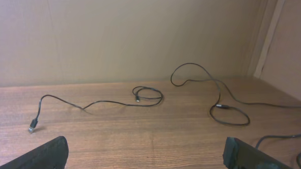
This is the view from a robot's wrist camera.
[INFO] camera-to-wall seen at (x=114, y=39) distance: 57.3 centimeters
[INFO] depth at the spot at pixel (x=108, y=1): 52.1 centimeters
[INFO] the spot at pixel (x=190, y=141) or the spot at pixel (x=229, y=62) farther away: The spot at pixel (x=229, y=62)
[INFO] farther target (the spot at pixel (x=220, y=23), the spot at pixel (x=196, y=156)): The spot at pixel (x=220, y=23)
[INFO] viewer distance to the spot at pixel (x=58, y=96): 52.5 centimeters
[INFO] the spot at pixel (x=84, y=48) depth from viewpoint: 57.3 centimeters
[INFO] the spot at pixel (x=58, y=96)–the wall seen at (x=114, y=39) distance: 26.7 centimeters
